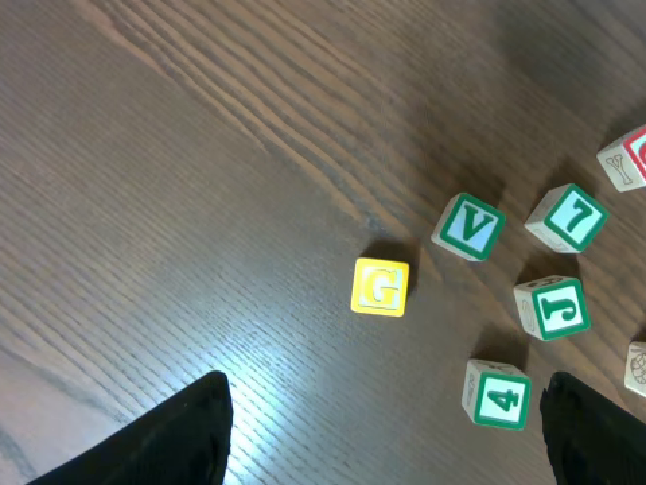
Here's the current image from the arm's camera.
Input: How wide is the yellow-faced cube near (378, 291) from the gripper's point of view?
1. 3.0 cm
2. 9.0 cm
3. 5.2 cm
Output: 1.
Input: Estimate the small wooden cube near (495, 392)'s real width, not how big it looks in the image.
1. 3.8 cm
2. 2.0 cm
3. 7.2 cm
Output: 1.
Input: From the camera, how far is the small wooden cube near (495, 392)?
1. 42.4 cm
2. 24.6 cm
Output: 2.
